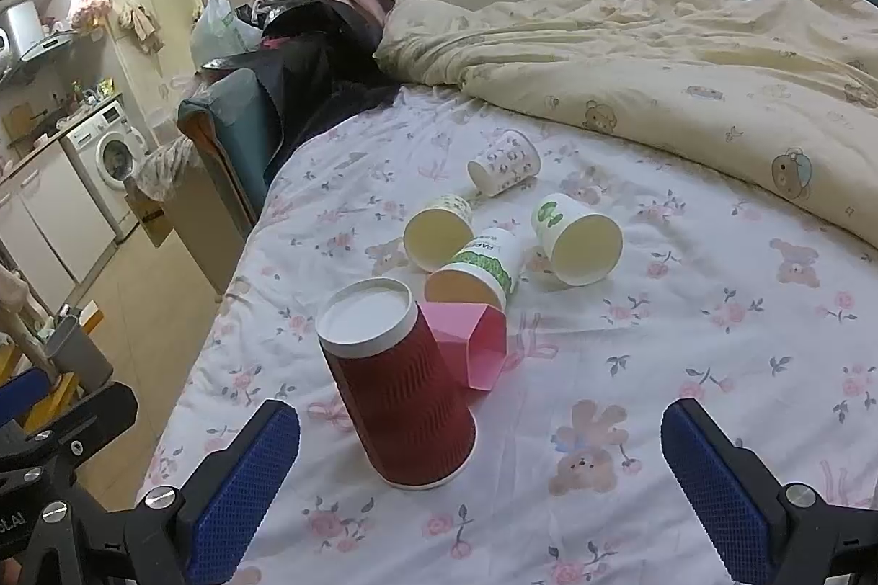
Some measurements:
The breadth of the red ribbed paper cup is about 2.5 inches.
